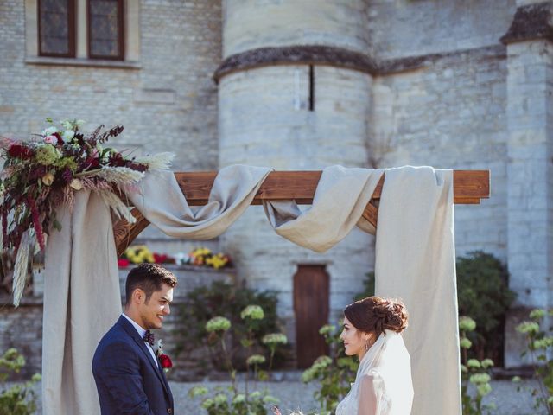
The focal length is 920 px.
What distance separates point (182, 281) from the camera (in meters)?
14.0

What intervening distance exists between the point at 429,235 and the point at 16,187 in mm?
2408

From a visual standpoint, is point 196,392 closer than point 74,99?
Yes

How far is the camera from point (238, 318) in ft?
45.0

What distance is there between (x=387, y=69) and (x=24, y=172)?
35.5 feet

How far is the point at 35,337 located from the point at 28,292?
4.52 feet

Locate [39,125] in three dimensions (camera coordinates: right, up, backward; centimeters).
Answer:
(-413, 142, -1598)

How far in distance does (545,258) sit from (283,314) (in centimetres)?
407

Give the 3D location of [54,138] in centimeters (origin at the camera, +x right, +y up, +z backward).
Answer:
(-129, 40, -535)

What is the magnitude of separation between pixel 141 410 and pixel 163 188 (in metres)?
1.95

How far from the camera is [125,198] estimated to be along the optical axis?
5590 mm

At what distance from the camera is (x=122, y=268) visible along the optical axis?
13.8m

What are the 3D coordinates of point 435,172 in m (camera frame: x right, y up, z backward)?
(0.95, 0.21, -5.52)

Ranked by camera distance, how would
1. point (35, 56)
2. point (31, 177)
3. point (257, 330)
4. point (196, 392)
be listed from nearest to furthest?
point (31, 177) → point (196, 392) → point (257, 330) → point (35, 56)

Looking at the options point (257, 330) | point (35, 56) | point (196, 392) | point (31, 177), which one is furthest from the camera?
point (35, 56)

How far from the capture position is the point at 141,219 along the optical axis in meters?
5.78

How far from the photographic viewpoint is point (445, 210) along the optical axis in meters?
5.43

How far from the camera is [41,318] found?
1319 cm

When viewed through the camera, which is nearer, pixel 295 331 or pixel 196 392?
pixel 196 392

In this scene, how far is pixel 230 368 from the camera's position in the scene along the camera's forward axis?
8.02 m

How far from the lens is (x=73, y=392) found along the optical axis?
5.30m

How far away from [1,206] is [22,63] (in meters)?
11.4

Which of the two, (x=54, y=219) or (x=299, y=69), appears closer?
(x=54, y=219)
